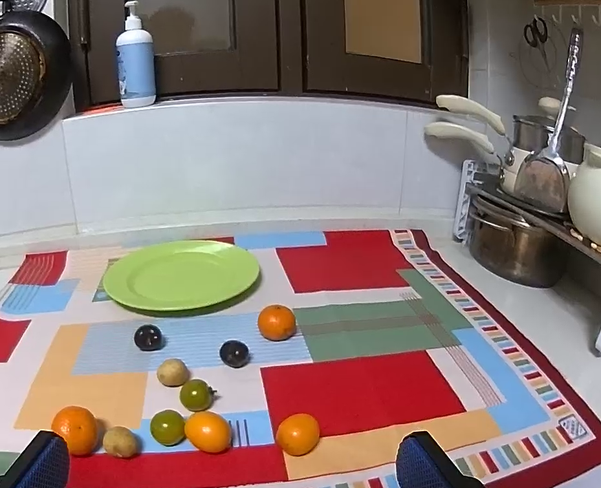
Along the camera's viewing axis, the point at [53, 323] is 42.5cm out.
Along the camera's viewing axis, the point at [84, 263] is 58.5cm out.
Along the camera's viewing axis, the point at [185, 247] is 61.7cm out.
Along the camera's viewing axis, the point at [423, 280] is 59.1cm out.
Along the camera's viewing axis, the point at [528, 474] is 25.9cm out.
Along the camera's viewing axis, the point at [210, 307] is 48.2cm out.
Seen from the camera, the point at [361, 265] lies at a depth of 62.2cm.
